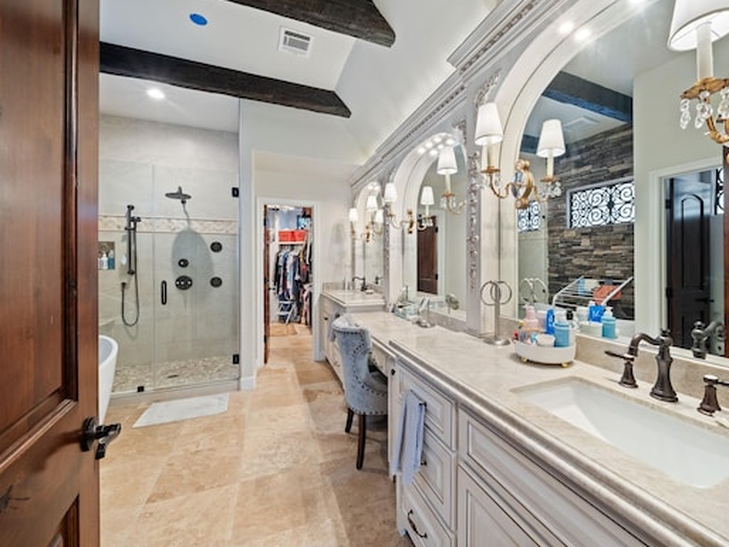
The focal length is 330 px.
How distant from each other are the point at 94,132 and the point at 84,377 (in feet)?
1.97

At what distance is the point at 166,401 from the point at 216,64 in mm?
3367

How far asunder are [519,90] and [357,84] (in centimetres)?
205

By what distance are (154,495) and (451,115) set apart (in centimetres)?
304

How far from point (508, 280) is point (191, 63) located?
3.46m

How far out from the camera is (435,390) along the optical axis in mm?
1344

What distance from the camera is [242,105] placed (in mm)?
3562

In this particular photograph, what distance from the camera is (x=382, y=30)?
94.5 inches

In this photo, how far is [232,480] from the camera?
7.28ft

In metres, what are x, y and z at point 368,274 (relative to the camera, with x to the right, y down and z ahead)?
(0.09, 0.01, 4.31)

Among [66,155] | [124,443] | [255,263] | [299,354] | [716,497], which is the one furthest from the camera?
[299,354]

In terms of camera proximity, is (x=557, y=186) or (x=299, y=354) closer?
(x=557, y=186)

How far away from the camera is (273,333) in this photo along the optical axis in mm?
6412

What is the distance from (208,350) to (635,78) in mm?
4602

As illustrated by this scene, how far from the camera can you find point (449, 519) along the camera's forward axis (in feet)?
4.09

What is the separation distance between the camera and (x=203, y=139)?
4169 millimetres

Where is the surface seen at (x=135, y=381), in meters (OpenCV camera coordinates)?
(-2.34, 1.12, 3.75)

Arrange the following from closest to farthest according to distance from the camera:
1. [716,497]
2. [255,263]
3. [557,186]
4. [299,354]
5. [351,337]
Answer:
[716,497], [557,186], [351,337], [255,263], [299,354]

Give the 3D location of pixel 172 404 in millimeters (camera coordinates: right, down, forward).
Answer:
(-1857, 1285, 3520)

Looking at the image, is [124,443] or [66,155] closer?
[66,155]

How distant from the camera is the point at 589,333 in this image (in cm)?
143

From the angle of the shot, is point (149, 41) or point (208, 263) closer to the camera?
point (149, 41)

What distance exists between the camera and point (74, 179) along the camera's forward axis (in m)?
0.78
